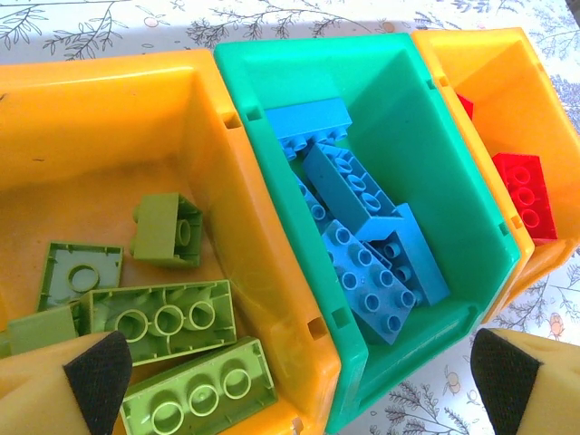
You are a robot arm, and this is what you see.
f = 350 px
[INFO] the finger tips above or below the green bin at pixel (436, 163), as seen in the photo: below
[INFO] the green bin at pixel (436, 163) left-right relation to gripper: right
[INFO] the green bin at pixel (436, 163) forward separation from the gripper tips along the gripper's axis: 0.126 metres
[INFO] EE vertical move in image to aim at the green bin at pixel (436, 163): up
